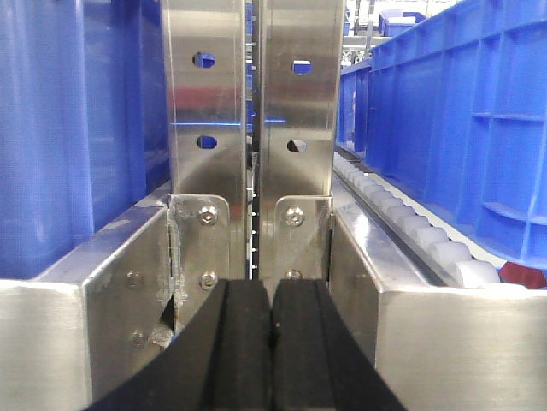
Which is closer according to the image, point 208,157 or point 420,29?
point 208,157

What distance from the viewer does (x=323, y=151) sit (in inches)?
10.46

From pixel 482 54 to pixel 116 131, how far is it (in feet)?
0.779

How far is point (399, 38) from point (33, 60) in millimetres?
398

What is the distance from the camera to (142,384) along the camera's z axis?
6.8 centimetres

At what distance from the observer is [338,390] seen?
0.067 metres

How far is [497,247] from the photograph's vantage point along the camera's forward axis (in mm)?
241

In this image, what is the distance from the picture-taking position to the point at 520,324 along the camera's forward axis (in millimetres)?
161

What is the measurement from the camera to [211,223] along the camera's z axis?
27.3cm

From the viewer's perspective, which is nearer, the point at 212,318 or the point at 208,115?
the point at 212,318

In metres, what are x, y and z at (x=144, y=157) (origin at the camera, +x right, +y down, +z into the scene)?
(-0.090, -0.022, 0.319)

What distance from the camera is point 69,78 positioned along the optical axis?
203 mm

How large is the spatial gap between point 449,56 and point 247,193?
7.19 inches

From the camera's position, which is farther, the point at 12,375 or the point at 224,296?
the point at 12,375

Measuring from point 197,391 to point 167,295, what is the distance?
227mm

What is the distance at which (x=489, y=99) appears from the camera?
10.10 inches

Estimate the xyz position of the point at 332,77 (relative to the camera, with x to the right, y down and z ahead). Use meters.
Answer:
(0.039, -0.063, 0.244)

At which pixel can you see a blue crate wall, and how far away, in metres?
(461, 111), 0.292 metres
